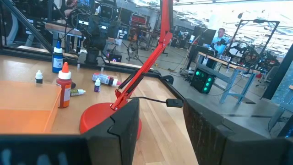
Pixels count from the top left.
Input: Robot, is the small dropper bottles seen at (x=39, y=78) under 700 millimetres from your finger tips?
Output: Yep.
